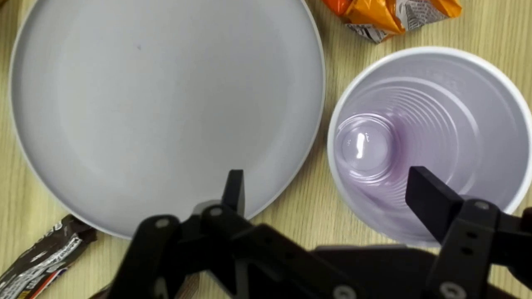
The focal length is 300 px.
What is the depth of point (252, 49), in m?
0.258
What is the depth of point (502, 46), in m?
0.251
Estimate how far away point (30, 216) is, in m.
0.271
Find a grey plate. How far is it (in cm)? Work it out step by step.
Location: (166, 104)
Opposite edges: (13, 119), (320, 119)
Size in the image = 320 - 13 = 307 px
Real size ~ 25.7 cm
Distance from the camera = focal length * real size / size in the image = 300 * 25.7 / 307 = 25.1 cm
